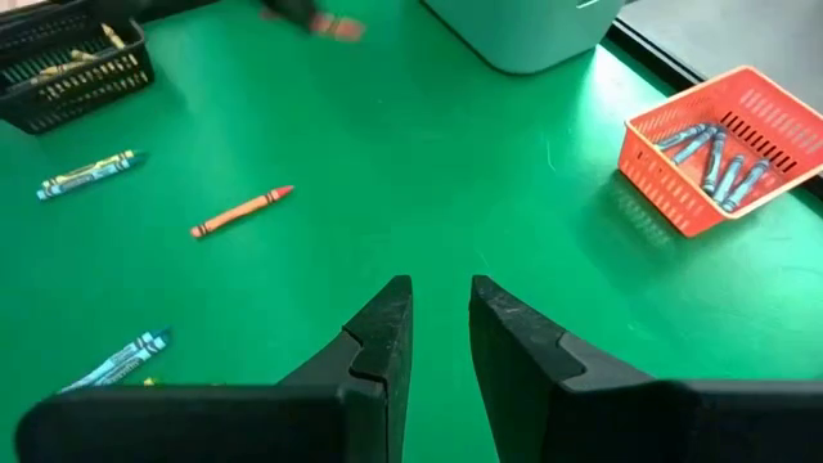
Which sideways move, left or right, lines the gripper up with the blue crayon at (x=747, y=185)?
right
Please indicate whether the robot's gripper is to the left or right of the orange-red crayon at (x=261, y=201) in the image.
right
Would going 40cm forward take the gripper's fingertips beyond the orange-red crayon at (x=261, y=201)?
yes
